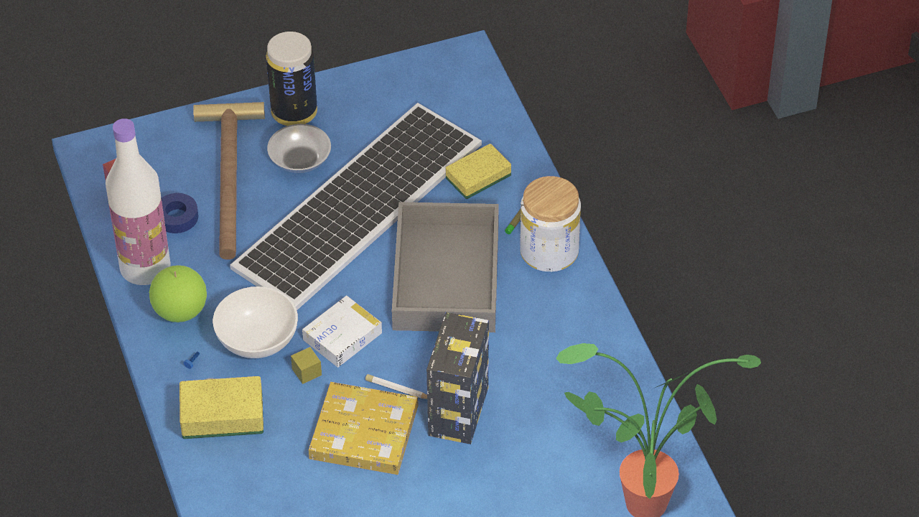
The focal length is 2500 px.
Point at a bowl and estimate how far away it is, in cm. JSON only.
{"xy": [299, 148], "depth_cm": 388.2}
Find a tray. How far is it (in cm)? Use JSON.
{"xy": [444, 263], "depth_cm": 372.7}
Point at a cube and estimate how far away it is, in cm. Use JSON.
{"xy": [306, 365], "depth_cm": 356.7}
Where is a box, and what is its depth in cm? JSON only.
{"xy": [363, 428], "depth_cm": 350.3}
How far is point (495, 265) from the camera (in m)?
3.67
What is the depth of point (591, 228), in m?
4.83
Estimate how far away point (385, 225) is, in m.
3.77
